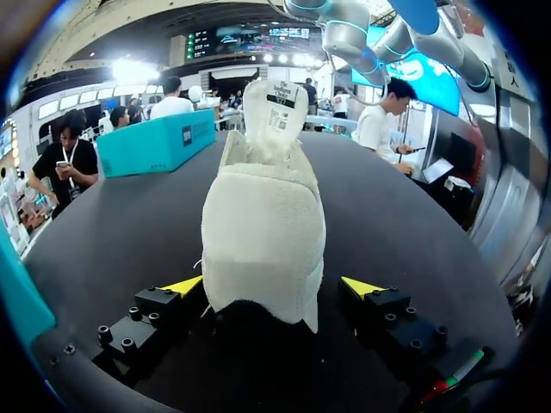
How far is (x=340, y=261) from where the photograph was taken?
0.181 m

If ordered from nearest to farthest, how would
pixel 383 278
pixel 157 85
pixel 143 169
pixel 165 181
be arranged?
pixel 383 278 → pixel 165 181 → pixel 143 169 → pixel 157 85

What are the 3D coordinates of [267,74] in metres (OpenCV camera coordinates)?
(-0.229, -4.738, 5.036)

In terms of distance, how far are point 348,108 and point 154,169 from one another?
194.27 inches

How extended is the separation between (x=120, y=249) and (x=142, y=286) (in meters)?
0.082

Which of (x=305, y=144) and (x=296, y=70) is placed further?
(x=296, y=70)

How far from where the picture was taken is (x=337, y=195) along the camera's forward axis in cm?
30.7

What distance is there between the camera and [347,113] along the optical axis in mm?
3987

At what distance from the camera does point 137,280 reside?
0.142 m

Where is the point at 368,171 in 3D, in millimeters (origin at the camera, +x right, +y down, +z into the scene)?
(251, -103, 428)

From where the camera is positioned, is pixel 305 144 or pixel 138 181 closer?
pixel 138 181

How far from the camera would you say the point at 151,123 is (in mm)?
318

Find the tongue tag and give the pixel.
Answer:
(277, 107)

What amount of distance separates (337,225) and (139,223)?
0.955 feet

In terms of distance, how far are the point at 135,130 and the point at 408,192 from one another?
2.215ft

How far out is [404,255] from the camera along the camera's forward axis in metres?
0.183

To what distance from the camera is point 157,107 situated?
1143 mm

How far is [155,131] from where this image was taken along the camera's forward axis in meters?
0.330
